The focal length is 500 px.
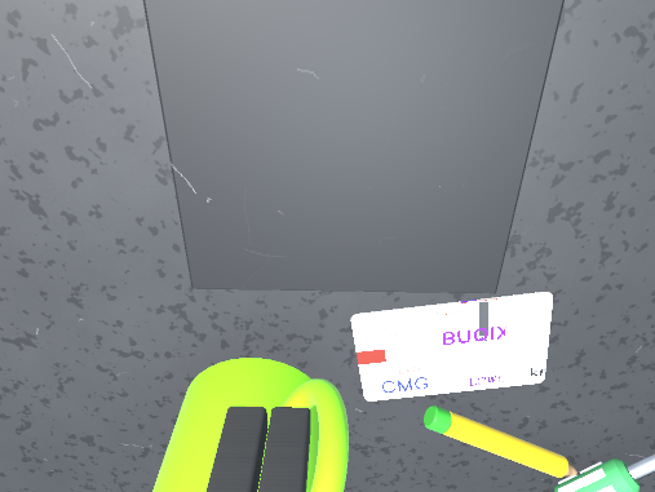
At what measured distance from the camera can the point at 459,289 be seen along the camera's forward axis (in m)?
0.160

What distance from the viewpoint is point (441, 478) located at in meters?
0.270

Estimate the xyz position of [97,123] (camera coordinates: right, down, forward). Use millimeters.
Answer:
(-77, -41, 172)

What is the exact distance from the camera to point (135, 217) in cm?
19.0

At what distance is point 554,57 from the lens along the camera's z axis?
0.515ft

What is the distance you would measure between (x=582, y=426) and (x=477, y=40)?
8.34 inches

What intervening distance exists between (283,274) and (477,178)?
0.217ft

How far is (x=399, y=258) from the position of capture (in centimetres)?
15.5

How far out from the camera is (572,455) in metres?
0.258

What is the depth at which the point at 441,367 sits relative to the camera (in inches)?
8.88

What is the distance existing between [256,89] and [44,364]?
0.580 ft

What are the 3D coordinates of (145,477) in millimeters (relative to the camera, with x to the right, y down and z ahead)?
(-99, 127, 272)

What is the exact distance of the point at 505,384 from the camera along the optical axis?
231 millimetres
